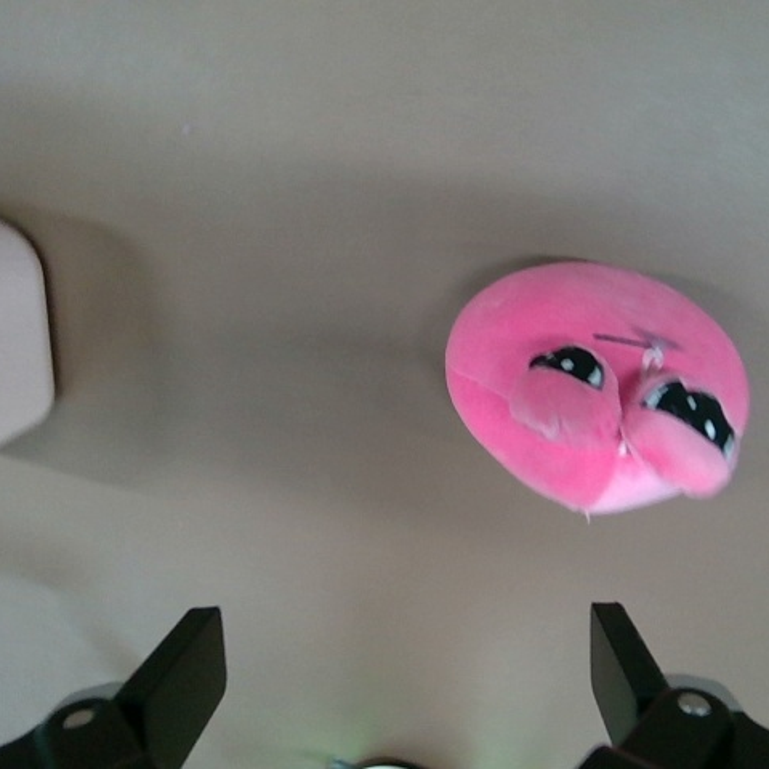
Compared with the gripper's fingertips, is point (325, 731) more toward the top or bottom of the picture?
Bottom.
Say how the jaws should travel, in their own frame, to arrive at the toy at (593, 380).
Right by 7.8 cm, up by 4.9 cm and forward by 12.5 cm.
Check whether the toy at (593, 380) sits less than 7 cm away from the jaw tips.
No.
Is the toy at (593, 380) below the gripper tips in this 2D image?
No.
